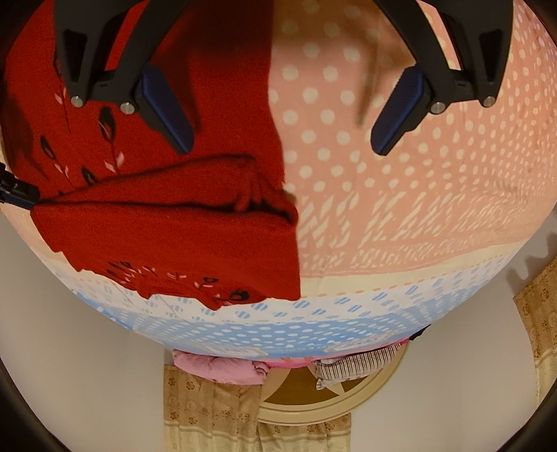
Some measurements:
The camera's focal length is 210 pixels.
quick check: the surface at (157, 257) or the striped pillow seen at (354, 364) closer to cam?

The surface at (157, 257).

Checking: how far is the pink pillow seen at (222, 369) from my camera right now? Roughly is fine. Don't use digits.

Ninety-seven centimetres.

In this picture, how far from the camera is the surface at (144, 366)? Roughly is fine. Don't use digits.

One hundred twenty-five centimetres.

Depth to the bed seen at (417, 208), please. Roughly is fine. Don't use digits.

Twenty centimetres.

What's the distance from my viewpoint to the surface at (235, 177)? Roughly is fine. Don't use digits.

Fifteen centimetres.

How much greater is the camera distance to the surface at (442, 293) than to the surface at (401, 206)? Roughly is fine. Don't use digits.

Twenty-four centimetres.

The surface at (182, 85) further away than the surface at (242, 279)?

No.

